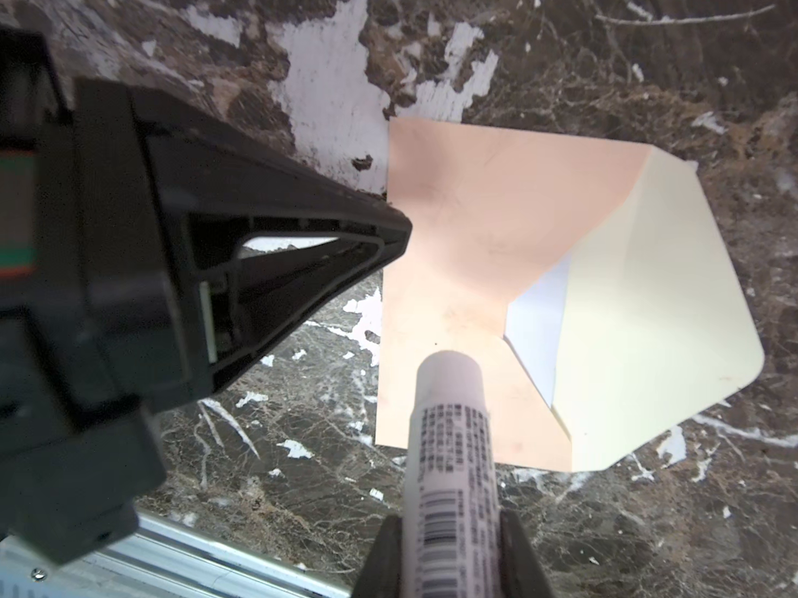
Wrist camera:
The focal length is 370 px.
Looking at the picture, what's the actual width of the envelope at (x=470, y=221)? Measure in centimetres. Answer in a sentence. The real width of the envelope at (x=470, y=221) is roughly 17.4 centimetres.
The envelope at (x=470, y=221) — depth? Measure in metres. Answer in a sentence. The z-distance from the camera to the envelope at (x=470, y=221) is 0.168 metres.
